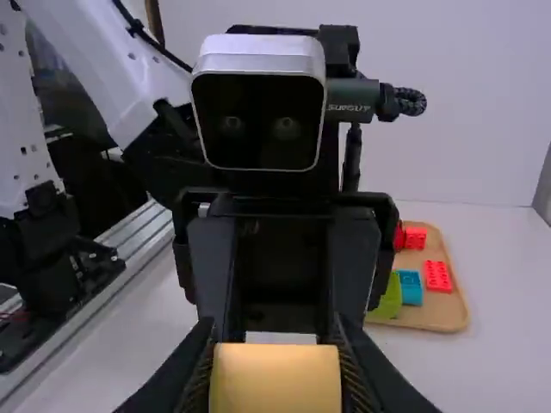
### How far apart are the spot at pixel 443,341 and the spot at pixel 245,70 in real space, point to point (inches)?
Approximately 16.5 inches.

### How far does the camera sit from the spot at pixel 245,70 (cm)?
Somewhere near 10.0 centimeters.

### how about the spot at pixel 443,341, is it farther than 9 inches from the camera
yes

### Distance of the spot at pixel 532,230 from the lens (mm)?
Around 615 millimeters.

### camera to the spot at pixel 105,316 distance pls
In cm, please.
I'd say 47.0 centimeters.

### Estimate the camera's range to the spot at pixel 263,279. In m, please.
About 0.156 meters.

